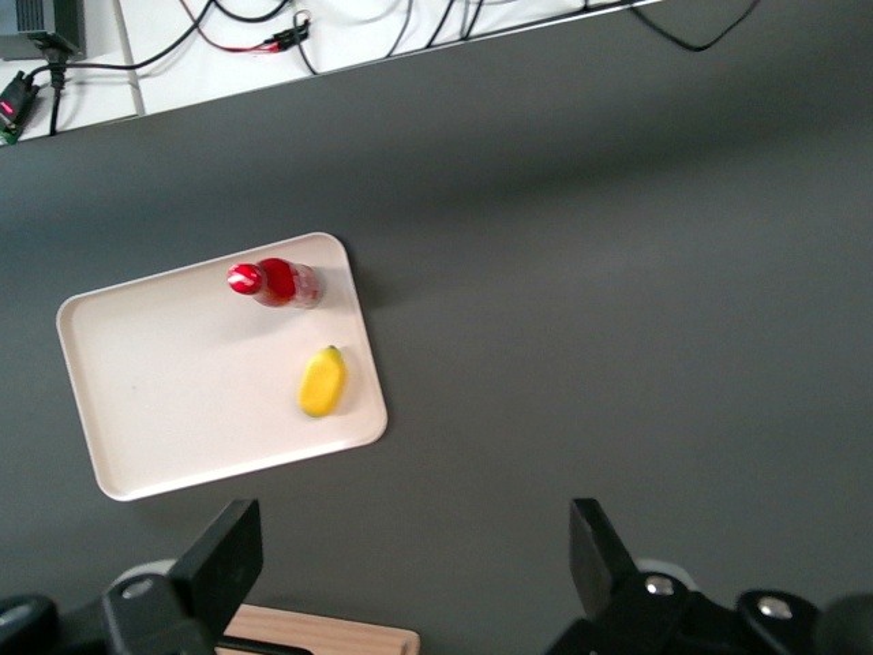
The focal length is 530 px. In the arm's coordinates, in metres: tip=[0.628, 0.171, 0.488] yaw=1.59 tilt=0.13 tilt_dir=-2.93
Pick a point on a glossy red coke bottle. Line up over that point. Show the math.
Glossy red coke bottle: at (277, 283)
Spot straight below the gripper: (448, 369)
Offset right in the image ≈ -0.158 m
Offset up in the image ≈ 0.098 m
Image right, in the arm's axes = (cos(yaw), sin(yaw)) = (cos(1.59), sin(1.59)) = (-0.019, 1.000)
Image up, in the arm's axes = (-sin(yaw), cos(yaw)) = (-1.000, -0.019)
Move = offset right · image right + offset up · image up = -0.158 · (-0.019, 1.000) + 0.098 · (-1.000, -0.019) = (-0.095, -0.160) m
New position = tip + move = (0.628, 0.171) + (-0.095, -0.160) = (0.533, 0.011) m
Length of the move = √((-0.095)² + (-0.160)²) = 0.186 m
Lined up before the move (within 0.02 m)? 0.186 ≥ 0.02, so no
